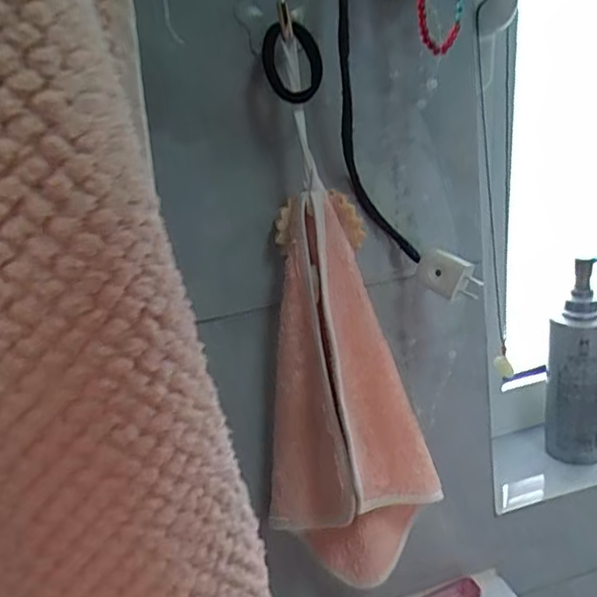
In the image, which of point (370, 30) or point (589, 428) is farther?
point (589, 428)

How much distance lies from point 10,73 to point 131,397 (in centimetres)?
7.6

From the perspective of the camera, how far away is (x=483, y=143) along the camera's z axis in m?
0.557

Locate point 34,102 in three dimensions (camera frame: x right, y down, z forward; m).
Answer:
(-0.054, -0.040, 0.128)

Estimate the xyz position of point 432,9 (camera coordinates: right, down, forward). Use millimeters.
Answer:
(97, -210, 452)

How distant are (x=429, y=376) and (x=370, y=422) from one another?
0.318 feet

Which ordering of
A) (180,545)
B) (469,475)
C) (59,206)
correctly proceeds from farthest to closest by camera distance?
(469,475) > (180,545) > (59,206)

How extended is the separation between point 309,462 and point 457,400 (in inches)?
7.06

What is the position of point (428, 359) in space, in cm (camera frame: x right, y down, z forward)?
(12.2, 5.8, 58.4)

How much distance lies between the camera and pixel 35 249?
13.4 cm

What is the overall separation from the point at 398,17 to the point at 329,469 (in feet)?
1.202

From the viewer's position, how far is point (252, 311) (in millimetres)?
536

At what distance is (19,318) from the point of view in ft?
0.445

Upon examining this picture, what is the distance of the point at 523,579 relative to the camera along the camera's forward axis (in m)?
0.698

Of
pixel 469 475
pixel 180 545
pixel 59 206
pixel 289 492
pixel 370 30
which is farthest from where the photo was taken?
pixel 469 475

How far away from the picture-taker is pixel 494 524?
26.20 inches

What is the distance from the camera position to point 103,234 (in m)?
0.143

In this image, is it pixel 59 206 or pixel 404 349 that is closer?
pixel 59 206

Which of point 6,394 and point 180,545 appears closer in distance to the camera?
point 6,394

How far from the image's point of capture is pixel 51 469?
0.478 feet

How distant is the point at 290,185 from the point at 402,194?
9.8cm

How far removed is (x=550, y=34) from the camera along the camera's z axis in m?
0.644

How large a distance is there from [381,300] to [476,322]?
0.106 m
